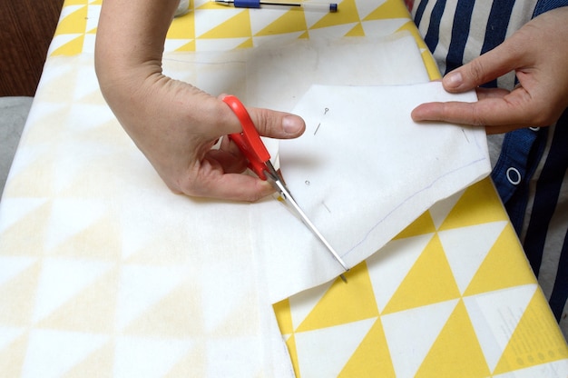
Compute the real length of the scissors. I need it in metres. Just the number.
0.203
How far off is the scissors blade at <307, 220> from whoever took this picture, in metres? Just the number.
0.624
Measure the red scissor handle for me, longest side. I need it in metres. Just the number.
0.083
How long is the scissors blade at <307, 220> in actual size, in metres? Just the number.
0.111
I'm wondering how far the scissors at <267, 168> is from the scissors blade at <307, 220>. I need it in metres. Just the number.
0.064
